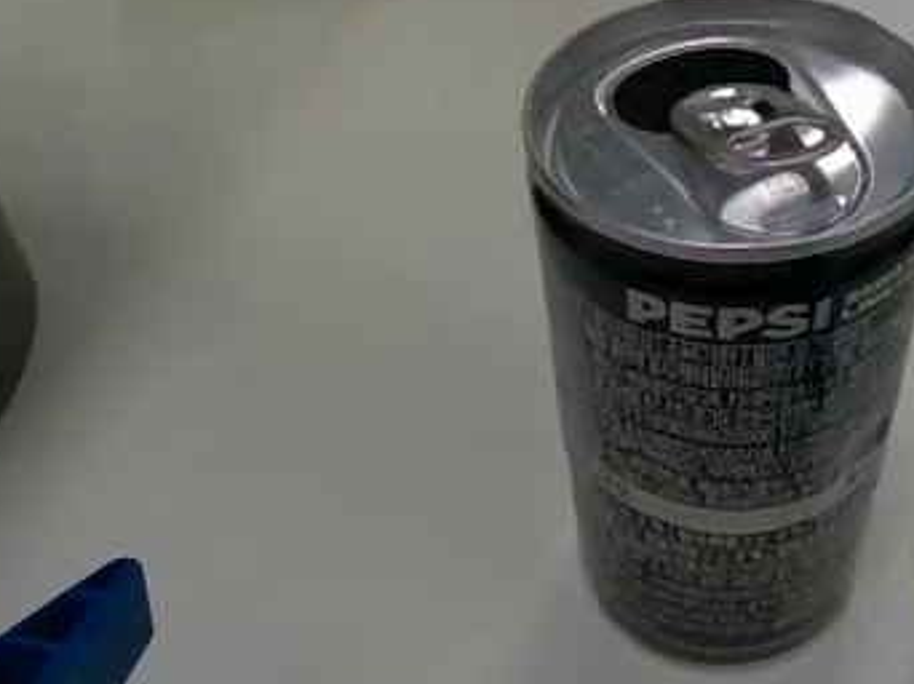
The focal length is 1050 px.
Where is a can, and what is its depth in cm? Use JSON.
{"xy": [736, 255], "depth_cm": 11.5}
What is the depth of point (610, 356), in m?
0.132
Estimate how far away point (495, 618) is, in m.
0.196
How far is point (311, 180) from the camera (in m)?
0.291
